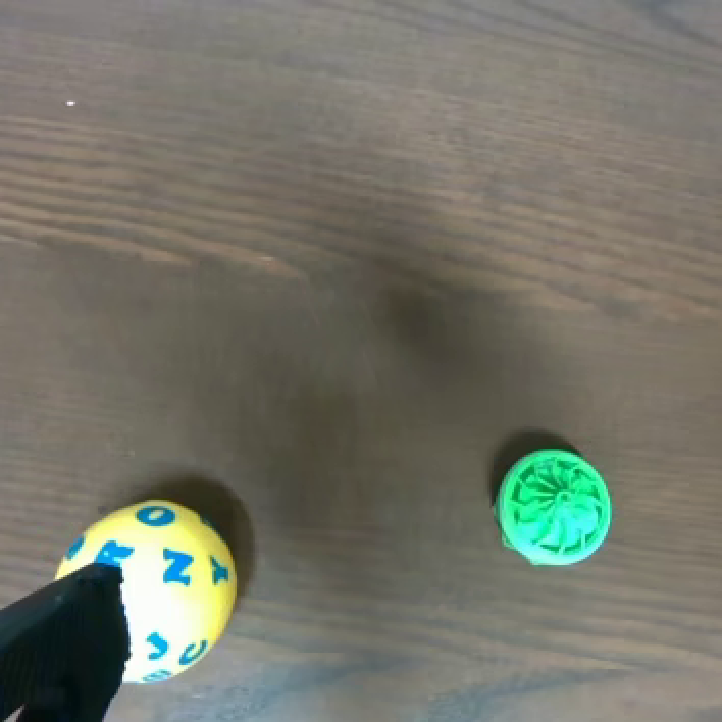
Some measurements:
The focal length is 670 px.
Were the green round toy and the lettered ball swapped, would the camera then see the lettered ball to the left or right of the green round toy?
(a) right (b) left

(a) right

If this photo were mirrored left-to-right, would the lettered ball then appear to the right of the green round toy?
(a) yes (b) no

(a) yes

